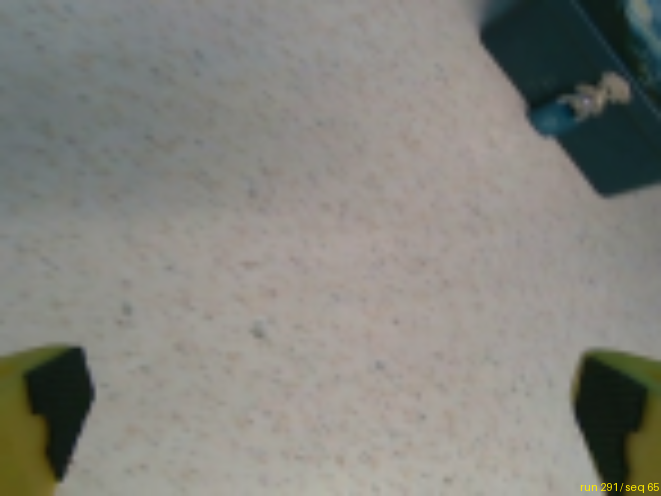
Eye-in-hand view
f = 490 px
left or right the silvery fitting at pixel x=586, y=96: right
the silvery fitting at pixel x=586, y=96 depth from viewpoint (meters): 0.337
